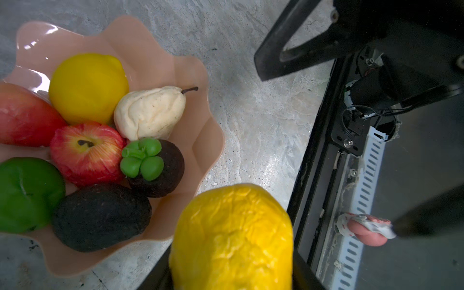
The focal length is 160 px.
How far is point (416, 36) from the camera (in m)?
0.081
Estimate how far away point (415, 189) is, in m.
0.309
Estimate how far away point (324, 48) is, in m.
0.096
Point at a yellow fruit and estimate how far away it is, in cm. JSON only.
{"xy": [232, 246], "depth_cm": 5.5}
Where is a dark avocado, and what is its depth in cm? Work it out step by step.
Pixel: (100, 215)
Opposite edges: (89, 186), (112, 244)
Apparent size = sqrt((112 - 89)^2 + (244 - 186)^2) = 62 px
True size: about 5.2 cm
Distance from the camera = focal length * true size / apparent size = 160 * 5.2 / 62 = 13.4 cm
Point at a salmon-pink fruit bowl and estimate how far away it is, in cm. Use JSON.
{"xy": [46, 43], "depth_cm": 17.6}
